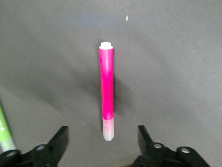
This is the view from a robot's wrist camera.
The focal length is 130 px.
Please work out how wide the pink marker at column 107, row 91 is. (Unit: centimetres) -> The pink marker at column 107, row 91: about 1.5 centimetres.
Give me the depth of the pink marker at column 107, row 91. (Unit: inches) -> 6.6 inches from the camera.
